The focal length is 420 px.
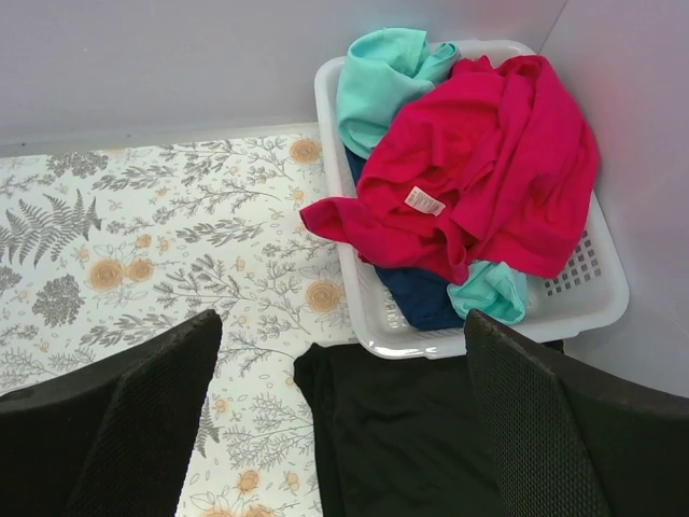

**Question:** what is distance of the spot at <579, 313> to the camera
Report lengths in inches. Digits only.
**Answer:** 15.6

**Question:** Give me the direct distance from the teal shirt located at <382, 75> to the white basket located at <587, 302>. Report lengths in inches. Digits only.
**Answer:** 12.3

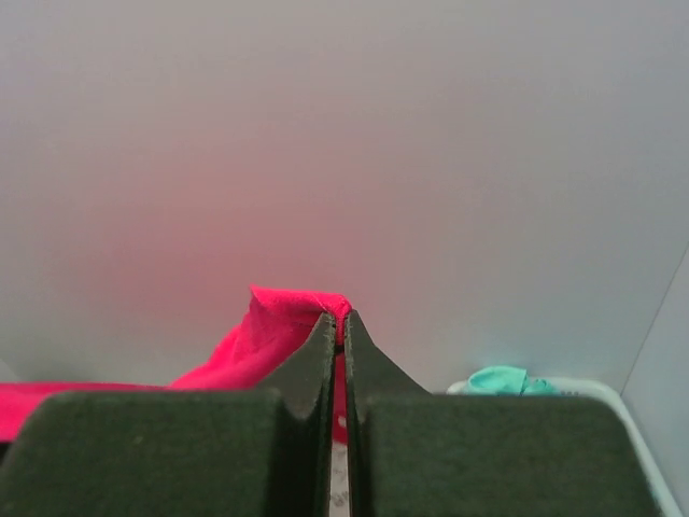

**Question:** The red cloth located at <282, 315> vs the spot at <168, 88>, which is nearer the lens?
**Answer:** red cloth located at <282, 315>

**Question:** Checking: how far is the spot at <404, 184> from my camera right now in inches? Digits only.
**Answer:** 20.9

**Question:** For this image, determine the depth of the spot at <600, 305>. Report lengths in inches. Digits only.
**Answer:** 23.3

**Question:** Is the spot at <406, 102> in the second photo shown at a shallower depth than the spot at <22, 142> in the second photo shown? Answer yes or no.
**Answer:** yes

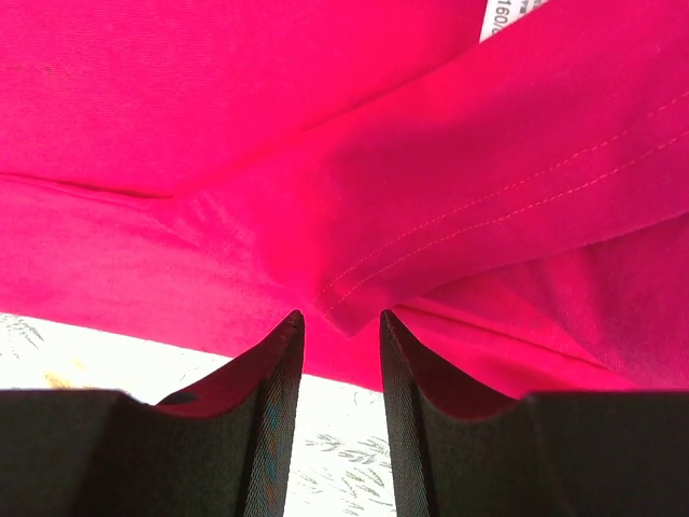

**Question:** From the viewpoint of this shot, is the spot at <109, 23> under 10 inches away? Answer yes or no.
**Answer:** yes

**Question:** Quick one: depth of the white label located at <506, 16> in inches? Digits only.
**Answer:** 4.1

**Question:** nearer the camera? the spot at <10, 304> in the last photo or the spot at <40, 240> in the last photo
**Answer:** spot at <40, 240> in the last photo

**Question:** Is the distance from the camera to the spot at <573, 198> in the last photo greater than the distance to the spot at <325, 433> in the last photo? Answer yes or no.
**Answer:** no

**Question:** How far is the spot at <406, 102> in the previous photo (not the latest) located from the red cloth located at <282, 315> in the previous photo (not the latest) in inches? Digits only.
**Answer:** 15.0

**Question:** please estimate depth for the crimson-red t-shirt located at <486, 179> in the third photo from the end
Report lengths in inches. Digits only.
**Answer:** 16.4

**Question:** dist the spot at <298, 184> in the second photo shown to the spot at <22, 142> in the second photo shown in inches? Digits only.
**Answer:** 15.4

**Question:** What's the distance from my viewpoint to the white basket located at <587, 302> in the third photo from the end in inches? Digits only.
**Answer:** 16.6

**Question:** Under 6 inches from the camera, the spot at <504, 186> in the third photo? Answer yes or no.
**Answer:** yes

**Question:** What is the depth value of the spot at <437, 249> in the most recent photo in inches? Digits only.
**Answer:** 5.6

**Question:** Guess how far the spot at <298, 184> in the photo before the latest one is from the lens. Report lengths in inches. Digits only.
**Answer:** 21.8

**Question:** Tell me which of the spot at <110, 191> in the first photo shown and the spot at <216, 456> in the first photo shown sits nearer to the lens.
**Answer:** spot at <216, 456> in the first photo shown

